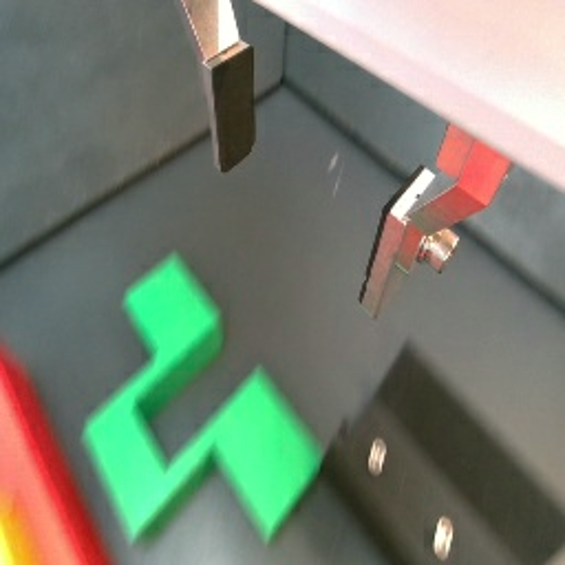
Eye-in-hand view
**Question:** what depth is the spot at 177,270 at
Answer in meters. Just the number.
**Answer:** 0.267

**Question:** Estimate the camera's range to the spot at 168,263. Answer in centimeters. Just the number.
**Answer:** 27.0

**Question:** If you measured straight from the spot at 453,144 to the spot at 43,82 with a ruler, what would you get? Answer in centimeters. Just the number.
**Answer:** 33.5

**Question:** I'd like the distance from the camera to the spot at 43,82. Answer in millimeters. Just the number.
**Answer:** 295

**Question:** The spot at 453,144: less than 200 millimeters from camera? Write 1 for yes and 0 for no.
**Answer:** 1

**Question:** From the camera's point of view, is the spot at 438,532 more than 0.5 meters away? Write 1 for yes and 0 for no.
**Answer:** 0

